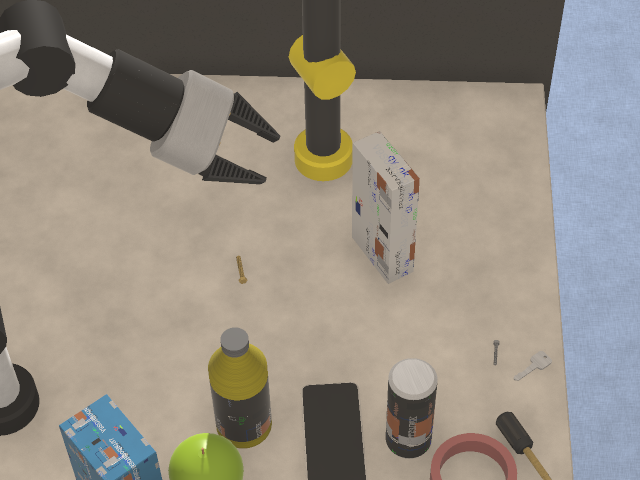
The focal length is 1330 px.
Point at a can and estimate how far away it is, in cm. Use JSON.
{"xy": [410, 407], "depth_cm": 143.0}
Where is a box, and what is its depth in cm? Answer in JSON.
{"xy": [384, 206], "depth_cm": 157.7}
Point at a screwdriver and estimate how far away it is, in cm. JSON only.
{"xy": [519, 440], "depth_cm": 150.7}
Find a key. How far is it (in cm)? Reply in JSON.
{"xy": [536, 363], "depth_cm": 159.5}
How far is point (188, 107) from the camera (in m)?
1.320
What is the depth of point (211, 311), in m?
1.654
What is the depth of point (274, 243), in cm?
172.0
